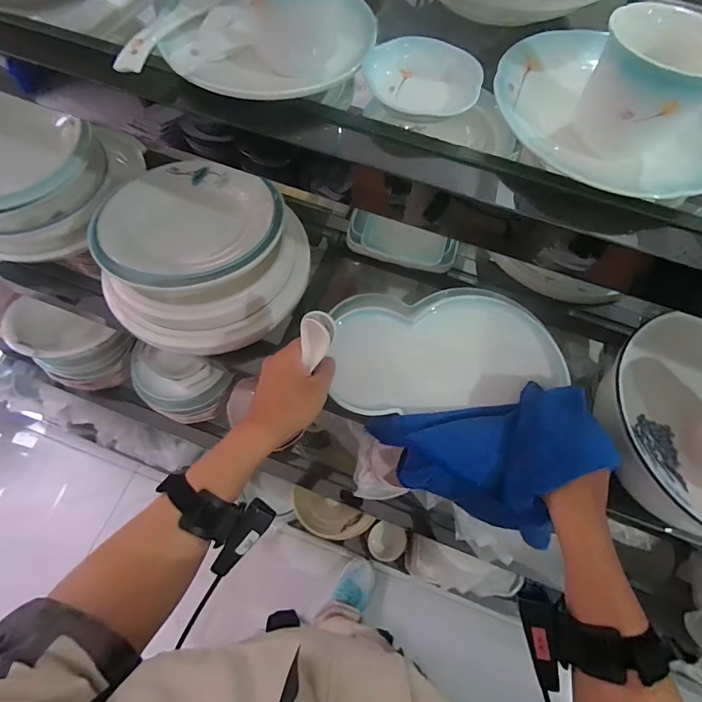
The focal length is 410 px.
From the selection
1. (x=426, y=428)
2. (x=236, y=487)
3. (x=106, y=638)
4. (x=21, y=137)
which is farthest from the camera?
(x=21, y=137)

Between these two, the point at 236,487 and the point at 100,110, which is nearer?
the point at 236,487

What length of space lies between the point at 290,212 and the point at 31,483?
163.9 centimetres

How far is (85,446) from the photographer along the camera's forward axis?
161.8cm

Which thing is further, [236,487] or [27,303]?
[27,303]

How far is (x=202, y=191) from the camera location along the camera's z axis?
1.920 feet

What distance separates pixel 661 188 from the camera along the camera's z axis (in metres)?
0.268

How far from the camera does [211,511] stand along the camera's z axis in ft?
1.337

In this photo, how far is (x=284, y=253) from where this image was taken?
582 millimetres

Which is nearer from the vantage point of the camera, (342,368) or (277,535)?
(342,368)

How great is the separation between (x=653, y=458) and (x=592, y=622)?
190 millimetres

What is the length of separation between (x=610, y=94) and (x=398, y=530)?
1.155 metres

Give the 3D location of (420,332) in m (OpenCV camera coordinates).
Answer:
(0.090, -0.026, 0.519)

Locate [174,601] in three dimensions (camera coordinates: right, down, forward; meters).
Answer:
(-0.161, 0.227, 0.406)

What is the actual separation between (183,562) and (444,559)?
2.636 ft

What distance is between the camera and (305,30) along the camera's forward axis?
10.87 inches

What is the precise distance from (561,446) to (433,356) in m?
0.171

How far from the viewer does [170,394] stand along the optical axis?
2.793ft

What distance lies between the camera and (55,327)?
2.655 feet

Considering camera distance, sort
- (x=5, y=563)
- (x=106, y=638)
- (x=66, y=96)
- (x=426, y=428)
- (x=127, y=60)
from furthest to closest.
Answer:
(x=5, y=563) > (x=66, y=96) > (x=426, y=428) > (x=106, y=638) > (x=127, y=60)

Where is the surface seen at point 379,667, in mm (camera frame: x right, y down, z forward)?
(23, 245, 345)

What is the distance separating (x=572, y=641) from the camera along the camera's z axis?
0.380 m

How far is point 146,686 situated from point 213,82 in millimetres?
421
